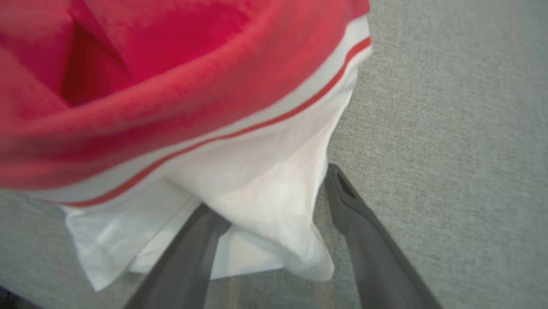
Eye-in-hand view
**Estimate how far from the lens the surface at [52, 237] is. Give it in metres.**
Roughly 0.090 metres from the viewpoint.

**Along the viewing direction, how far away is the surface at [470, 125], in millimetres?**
That's 112 millimetres.

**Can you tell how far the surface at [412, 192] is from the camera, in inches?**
3.9 inches from the camera.

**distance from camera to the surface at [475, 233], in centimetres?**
The camera is 9.5 centimetres from the surface at [475, 233].

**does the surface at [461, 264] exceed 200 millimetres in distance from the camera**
nope

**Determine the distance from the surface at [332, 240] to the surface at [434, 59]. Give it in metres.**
Somewhere around 0.126 metres.

